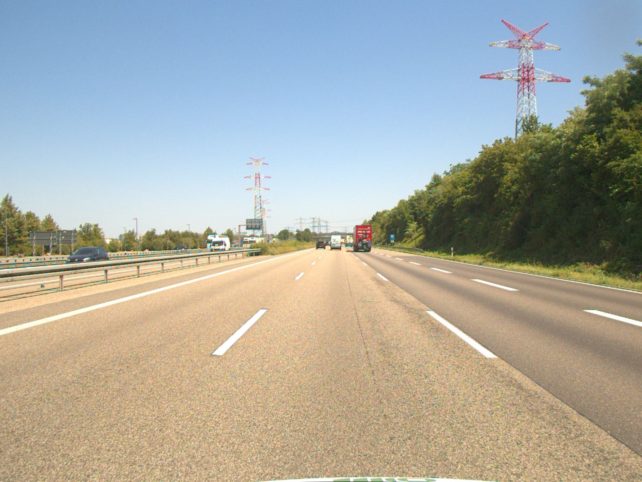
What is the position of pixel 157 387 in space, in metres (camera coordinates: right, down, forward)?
(-1.78, 1.51, 7.13)

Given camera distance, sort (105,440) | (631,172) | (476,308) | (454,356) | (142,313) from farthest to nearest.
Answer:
(631,172), (476,308), (142,313), (454,356), (105,440)

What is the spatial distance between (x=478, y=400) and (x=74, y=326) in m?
8.36

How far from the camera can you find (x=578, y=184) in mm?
39298

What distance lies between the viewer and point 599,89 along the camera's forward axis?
35.9 metres

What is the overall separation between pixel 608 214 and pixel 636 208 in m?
3.73

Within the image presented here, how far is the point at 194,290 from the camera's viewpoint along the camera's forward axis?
20882 millimetres

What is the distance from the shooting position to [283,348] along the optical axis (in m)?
9.67

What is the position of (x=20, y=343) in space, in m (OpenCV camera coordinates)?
(-4.60, 1.49, 10.16)

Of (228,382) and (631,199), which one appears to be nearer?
(228,382)

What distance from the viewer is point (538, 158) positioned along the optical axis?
42.3 meters

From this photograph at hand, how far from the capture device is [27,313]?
14.2 meters

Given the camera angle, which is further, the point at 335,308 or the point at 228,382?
the point at 335,308

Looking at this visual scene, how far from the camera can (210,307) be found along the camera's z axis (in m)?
15.7

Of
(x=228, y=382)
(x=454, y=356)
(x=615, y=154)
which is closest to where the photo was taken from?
(x=228, y=382)

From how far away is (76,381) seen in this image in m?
7.38

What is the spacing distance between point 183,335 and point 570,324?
7.21 m

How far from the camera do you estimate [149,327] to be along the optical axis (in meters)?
12.0

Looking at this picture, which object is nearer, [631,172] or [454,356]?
[454,356]

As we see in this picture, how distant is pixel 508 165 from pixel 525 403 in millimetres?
55451

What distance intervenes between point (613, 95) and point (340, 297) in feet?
82.3

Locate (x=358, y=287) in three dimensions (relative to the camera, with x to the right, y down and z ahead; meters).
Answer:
(1.33, 1.55, 22.62)

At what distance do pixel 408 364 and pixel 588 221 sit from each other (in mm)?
33161
